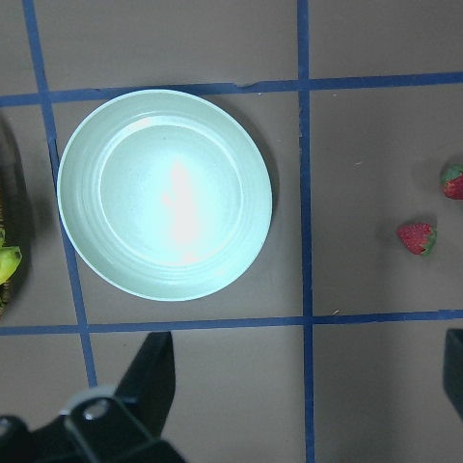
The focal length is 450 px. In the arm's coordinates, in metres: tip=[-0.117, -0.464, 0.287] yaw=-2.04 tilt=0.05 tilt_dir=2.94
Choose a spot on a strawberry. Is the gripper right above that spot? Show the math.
Strawberry: at (459, 185)
Going straight down, the gripper lands at: (290, 194)
Gap right in the image ≈ 0.153 m
Gap up in the image ≈ 0.010 m
Image right, in the arm's axes = (cos(yaw), sin(yaw)) = (cos(-2.04), sin(-2.04)) = (-0.452, -0.892)
Image up, in the arm's axes = (-sin(yaw), cos(yaw)) = (0.892, -0.452)
Move = gap right * image right + gap up * image up = 0.153 * (-0.452, -0.892) + 0.010 * (0.892, -0.452) = (-0.060, -0.141) m
Goal = tip + move = (-0.117, -0.464) + (-0.060, -0.141) = (-0.177, -0.605) m
Distance to move = sqrt((-0.060)^2 + (-0.141)^2) = 0.153 m
Lined up (within 0.02 m)? 0.153 >= 0.02, so no
